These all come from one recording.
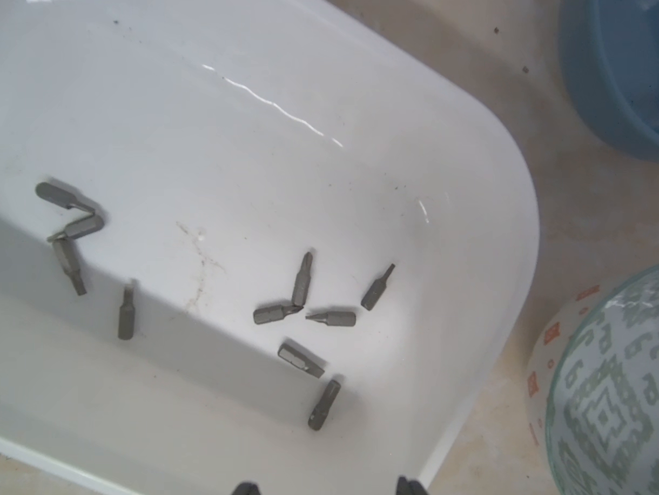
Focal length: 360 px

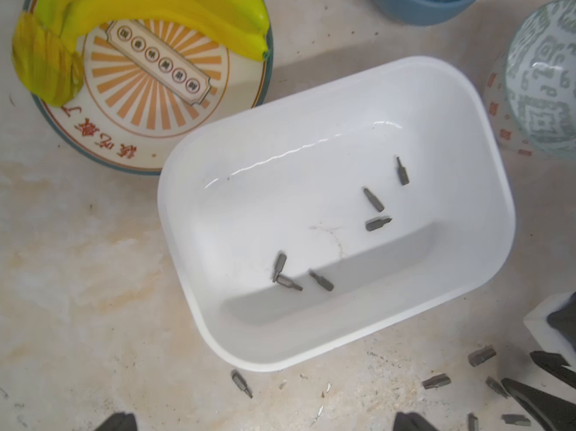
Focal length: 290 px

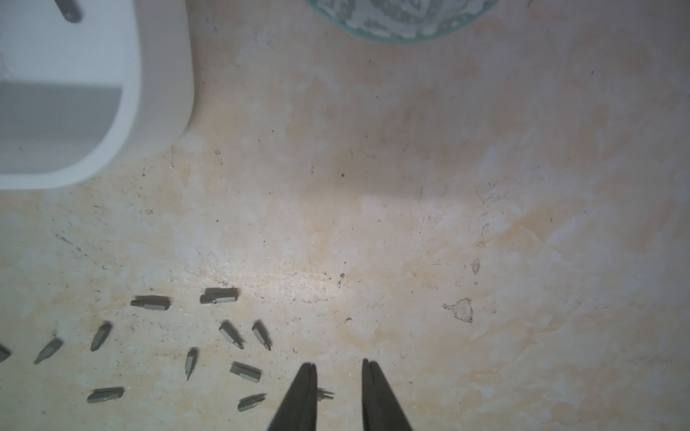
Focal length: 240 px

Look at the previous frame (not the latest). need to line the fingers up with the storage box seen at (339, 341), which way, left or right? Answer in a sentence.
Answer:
For alignment with the storage box seen at (339, 341), the direction of travel is right.
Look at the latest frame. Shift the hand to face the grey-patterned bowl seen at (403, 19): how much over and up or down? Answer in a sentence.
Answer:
Before approaching the grey-patterned bowl seen at (403, 19), the arm must first move 27 mm to the right and 121 mm up.
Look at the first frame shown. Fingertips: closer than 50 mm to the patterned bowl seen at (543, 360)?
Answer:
no
